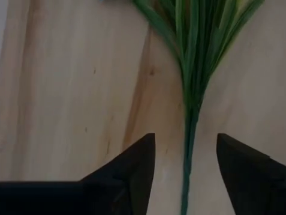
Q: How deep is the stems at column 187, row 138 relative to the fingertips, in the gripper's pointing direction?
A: The stems at column 187, row 138: 2.9 cm.
